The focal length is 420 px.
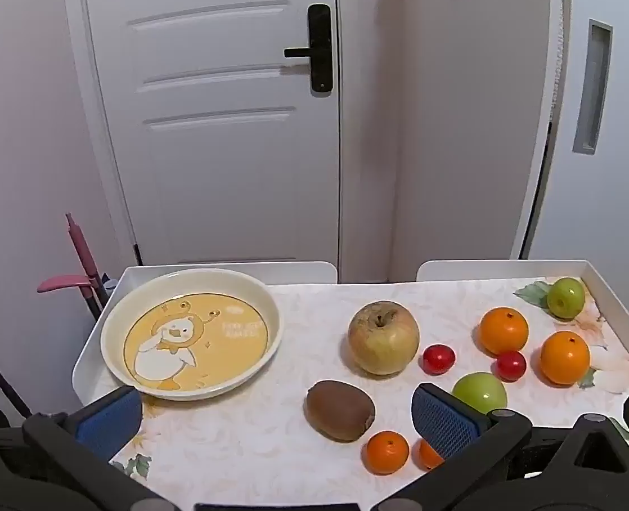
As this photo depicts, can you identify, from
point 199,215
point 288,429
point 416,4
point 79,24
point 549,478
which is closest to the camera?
point 549,478

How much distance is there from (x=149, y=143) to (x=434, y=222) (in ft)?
3.06

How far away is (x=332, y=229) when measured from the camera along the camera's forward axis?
4.954 feet

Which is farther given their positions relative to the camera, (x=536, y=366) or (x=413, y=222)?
(x=413, y=222)

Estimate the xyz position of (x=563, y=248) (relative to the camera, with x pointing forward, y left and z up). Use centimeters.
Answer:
(61.2, -41.5, 2.0)

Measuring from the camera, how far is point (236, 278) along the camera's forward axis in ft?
1.66

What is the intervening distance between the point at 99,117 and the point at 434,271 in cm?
119.9

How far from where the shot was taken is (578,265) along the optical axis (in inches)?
20.94

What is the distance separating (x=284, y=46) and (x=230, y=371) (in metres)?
1.06

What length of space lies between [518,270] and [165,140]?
1.15m

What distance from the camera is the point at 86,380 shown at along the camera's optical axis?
14.63 inches

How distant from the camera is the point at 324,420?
345 millimetres

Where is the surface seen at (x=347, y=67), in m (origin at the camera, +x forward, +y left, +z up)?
(1.196, -0.111, 0.575)

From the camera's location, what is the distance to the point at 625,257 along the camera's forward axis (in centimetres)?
63.1

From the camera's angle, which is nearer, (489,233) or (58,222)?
(489,233)

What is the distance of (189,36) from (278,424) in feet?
3.84

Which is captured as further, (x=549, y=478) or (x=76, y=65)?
(x=76, y=65)

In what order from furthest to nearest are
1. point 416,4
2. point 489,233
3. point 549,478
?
point 416,4, point 489,233, point 549,478

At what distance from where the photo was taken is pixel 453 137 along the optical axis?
0.84 metres

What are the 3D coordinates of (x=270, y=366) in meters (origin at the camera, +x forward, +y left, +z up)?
(0.428, 0.045, -0.115)

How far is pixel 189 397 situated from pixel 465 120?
700 millimetres

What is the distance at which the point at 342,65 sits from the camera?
1.19 meters

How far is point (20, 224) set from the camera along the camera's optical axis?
34.05 inches
